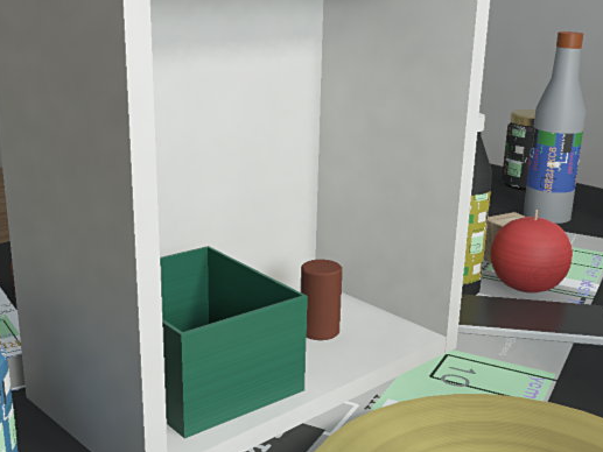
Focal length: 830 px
Guess how far the bottle at column 558, row 136 is from the lens. Give it in meters. Around 1.001 m
Seen from the camera, which is farther off, the spot at pixel column 488, row 249 or the spot at pixel column 593, row 408? The spot at pixel column 488, row 249
If I'm looking through this camera, how far away is the bin at column 229, row 350? Give it in meters. Around 0.545 m
Find the distance between the spot at pixel column 344, row 193 and the camera. Give it in meters. Around 0.745 m
Camera-to-spot at pixel column 201, row 313 range? Give it in meters. Around 0.679 m
